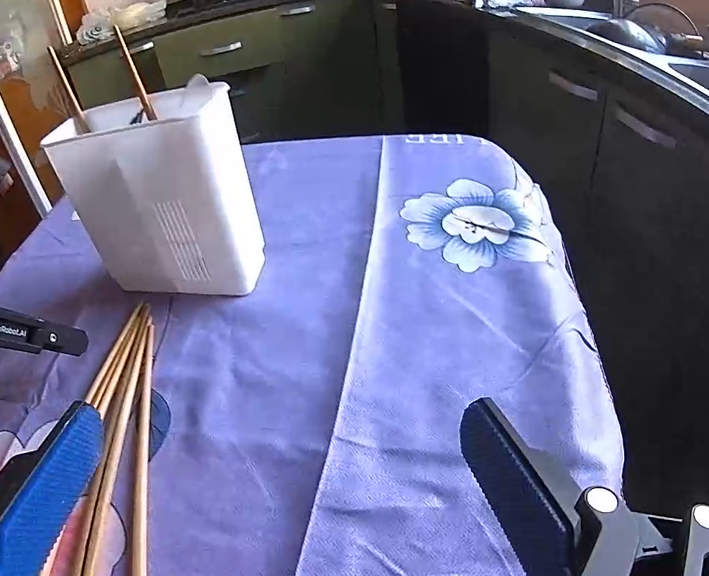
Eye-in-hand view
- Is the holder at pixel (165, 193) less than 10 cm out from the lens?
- No
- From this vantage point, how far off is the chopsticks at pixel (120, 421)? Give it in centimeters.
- 25.9 cm
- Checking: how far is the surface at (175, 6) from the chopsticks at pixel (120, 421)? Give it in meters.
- 2.036 m
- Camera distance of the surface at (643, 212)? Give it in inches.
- 23.5 in
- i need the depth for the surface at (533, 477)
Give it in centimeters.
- 8.1 cm
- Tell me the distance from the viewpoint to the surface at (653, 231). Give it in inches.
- 22.9 in
